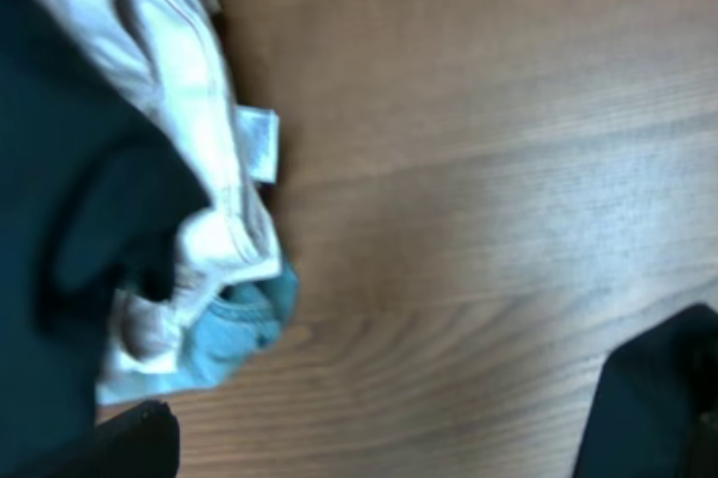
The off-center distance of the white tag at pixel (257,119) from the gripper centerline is 9 centimetres to the left.
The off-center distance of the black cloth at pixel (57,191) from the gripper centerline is 15 centimetres to the left.
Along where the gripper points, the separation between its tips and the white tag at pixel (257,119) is 21 centimetres.
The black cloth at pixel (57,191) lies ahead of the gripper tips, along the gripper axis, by 13 centimetres.
